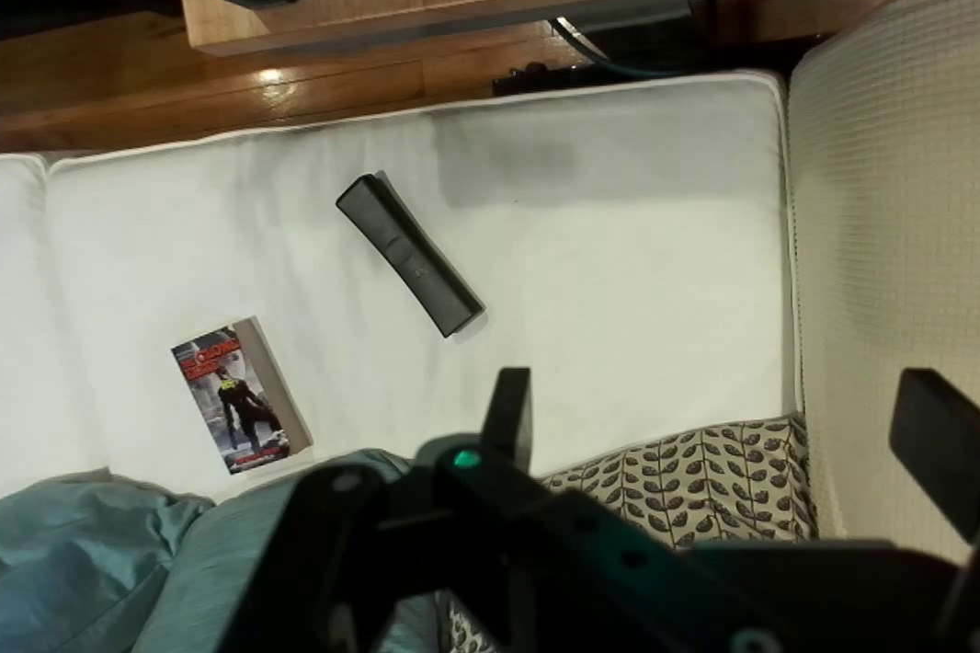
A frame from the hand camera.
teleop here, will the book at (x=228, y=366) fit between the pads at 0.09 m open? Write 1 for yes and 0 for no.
0
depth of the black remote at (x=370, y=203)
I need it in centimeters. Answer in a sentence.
The z-distance from the camera to the black remote at (x=370, y=203) is 72.7 cm.
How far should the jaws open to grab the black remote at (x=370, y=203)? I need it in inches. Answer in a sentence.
The black remote at (x=370, y=203) has a width of 2.0 in.
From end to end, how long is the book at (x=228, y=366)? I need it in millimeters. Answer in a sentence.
The overall length of the book at (x=228, y=366) works out to 172 mm.
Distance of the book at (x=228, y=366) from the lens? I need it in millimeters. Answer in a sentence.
The camera is separated from the book at (x=228, y=366) by 804 mm.
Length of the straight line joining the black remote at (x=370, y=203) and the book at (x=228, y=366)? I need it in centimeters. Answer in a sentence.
The distance from the black remote at (x=370, y=203) to the book at (x=228, y=366) is 27.6 cm.
